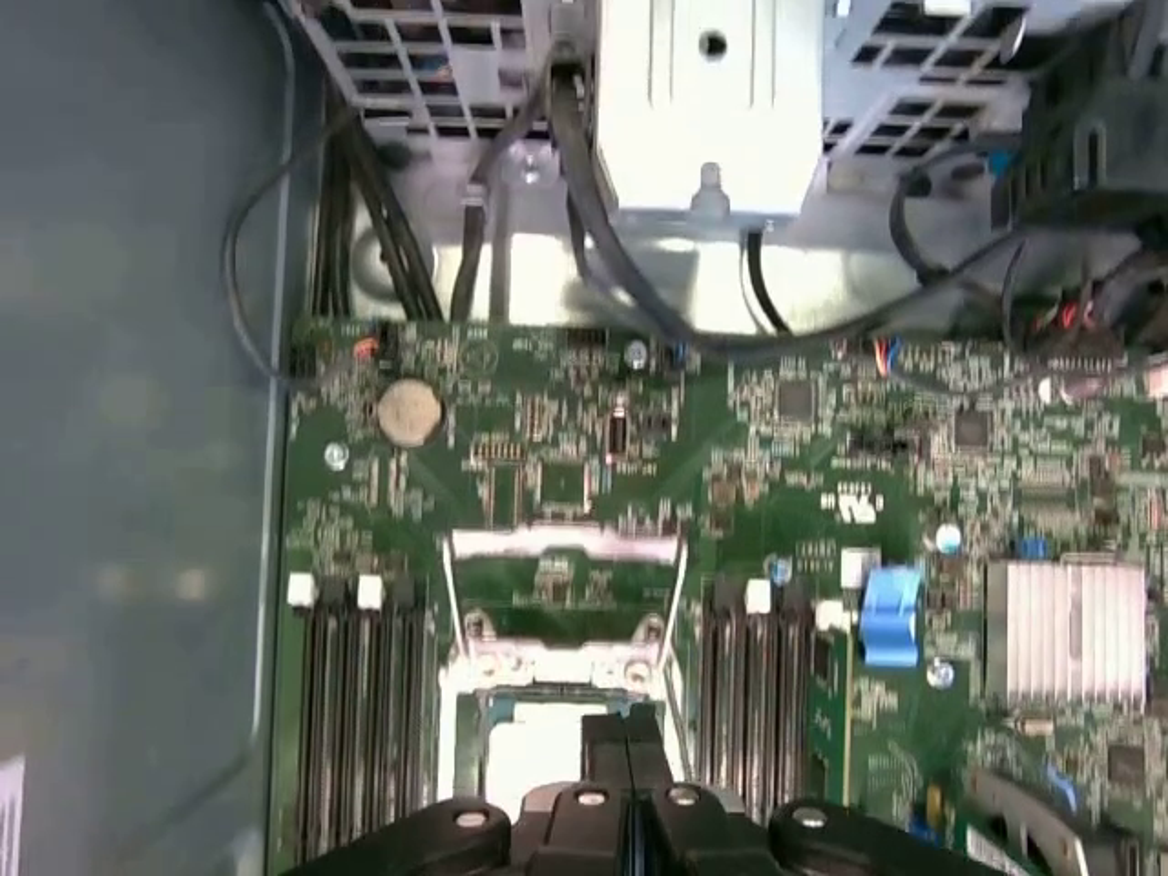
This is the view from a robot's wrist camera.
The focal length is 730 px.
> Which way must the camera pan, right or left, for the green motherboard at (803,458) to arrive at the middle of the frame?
right
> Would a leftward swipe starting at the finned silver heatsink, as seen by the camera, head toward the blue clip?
yes
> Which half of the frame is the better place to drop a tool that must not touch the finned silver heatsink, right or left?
left
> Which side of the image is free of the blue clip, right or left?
left
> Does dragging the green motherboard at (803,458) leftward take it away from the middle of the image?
no
